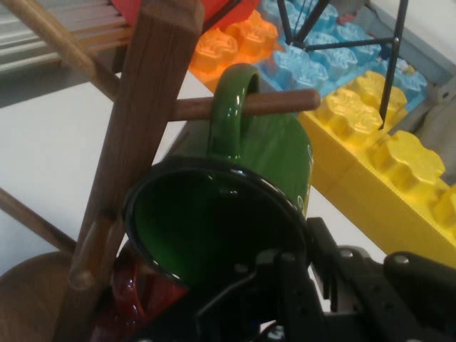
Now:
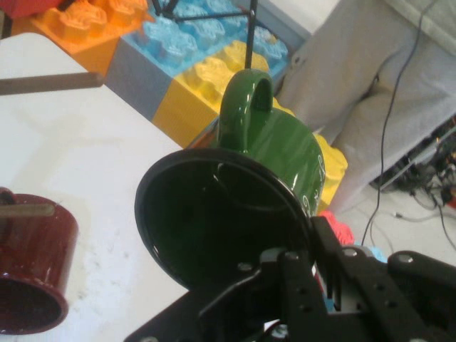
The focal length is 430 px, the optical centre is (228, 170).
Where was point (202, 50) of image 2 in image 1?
[332, 80]
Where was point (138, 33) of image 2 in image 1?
[267, 62]
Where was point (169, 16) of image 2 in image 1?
[299, 45]
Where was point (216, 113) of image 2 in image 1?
[349, 153]
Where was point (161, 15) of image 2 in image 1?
[291, 44]
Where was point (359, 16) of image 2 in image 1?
out of view
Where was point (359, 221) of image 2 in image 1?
out of view
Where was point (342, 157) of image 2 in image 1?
out of view
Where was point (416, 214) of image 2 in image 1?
out of view
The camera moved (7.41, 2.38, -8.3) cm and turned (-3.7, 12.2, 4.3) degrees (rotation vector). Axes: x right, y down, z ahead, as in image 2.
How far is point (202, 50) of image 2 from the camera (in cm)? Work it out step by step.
In image 1: (332, 80)
Lens distortion: small
With the camera's turn undone = (332, 80) rotated by (3.7, -12.2, -4.3) degrees = (231, 49)
Disparity in x = 231 - 202 = 29 px
Pixels from centre = 231 - 228 = 3 px
Depth = (focal length * move right - pixels from centre * move ahead) / disparity = (430 * 7.41 - 3 * (-8.3)) / 29 = (3186.3 - (-24.9)) / 29 = 3211.2 / 29 = 110.7 cm
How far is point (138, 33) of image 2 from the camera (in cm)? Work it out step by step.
In image 1: (267, 62)
Lens distortion: small
With the camera's turn undone = (267, 62) rotated by (3.7, -12.2, -4.3) degrees = (165, 32)
Disparity in x = 165 - 138 = 27 px
Pixels from centre = 165 - 228 = -63 px
Depth = (focal length * move right - pixels from centre * move ahead) / disparity = (430 * 7.41 - (-63) * (-8.3)) / 27 = (3186.3 - 522.9) / 27 = 2663.4 / 27 = 98.6 cm
